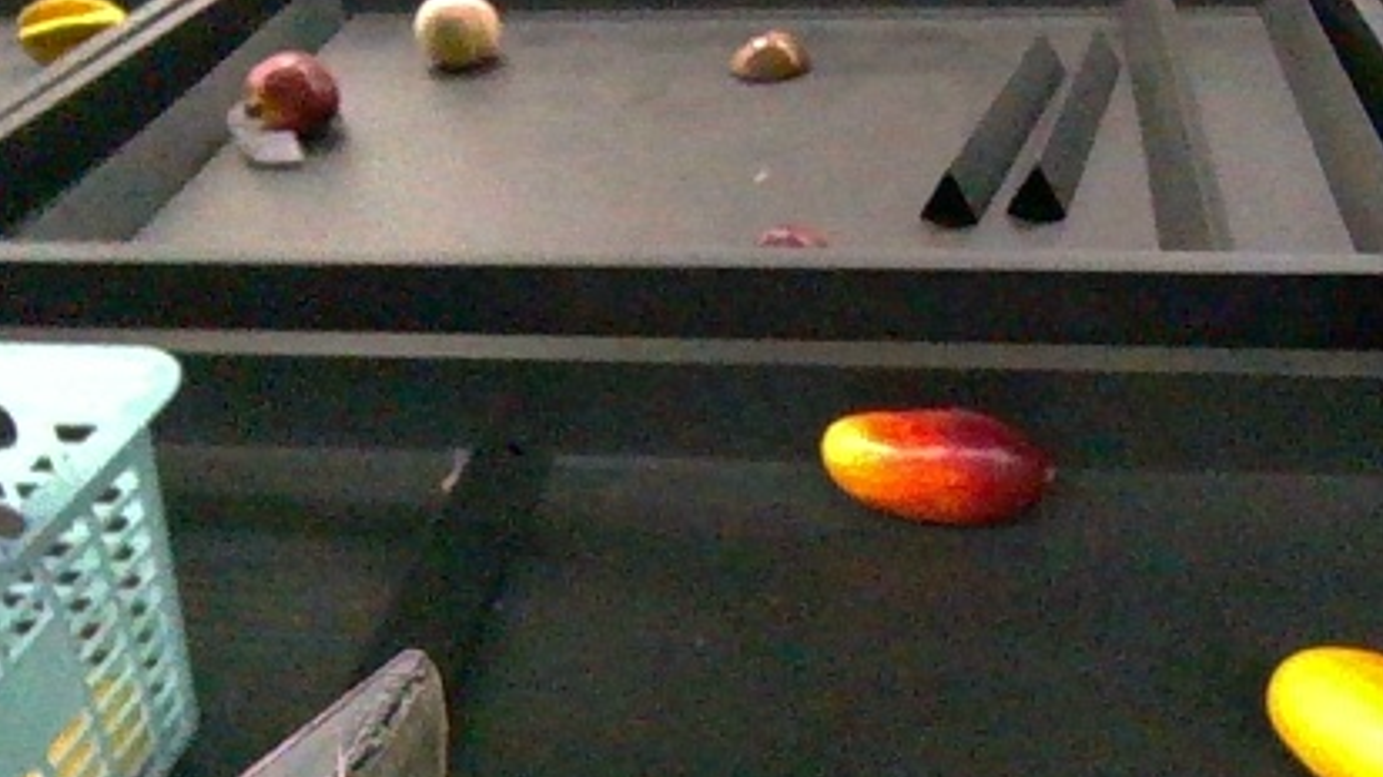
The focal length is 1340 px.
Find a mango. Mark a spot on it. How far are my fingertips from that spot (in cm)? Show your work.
Where the fingertips would meet: at (986, 711), depth ≈ 10.0 cm
Mango: at (935, 463), depth ≈ 75.4 cm
Ahead = object depth - fingertip depth = 75.4 - 10.0 = 65.4 cm
Right of the fingertips ≈ 2.3 cm
Down from the fingertips ≈ 0.7 cm
Distance = sqrt(ahead^2 + right^2 + down^2) = sqrt(65.4^2 + 2.3^2 + 0.7^2) = 65.4 cm
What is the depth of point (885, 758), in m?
0.626
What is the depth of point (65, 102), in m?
1.225
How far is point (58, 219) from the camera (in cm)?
108.2
